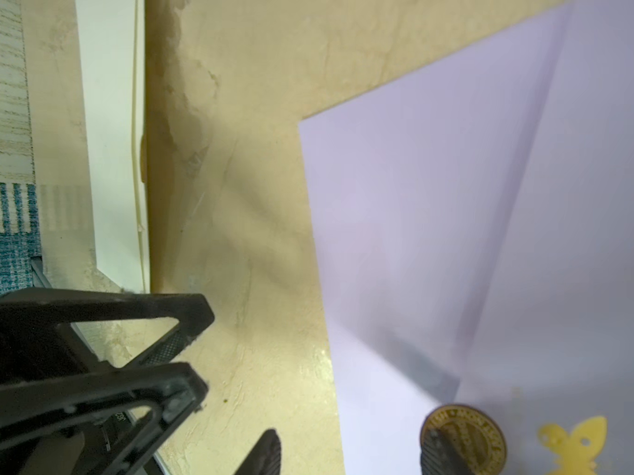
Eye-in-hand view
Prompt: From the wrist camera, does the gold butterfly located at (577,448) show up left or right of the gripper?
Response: Right.

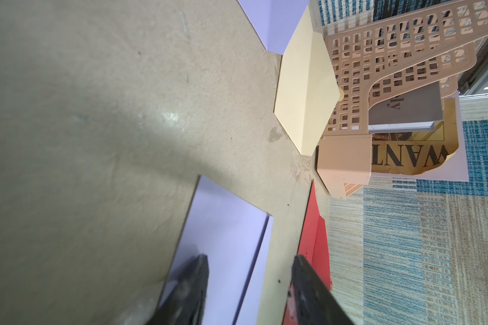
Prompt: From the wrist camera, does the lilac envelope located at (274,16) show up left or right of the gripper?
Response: Right.

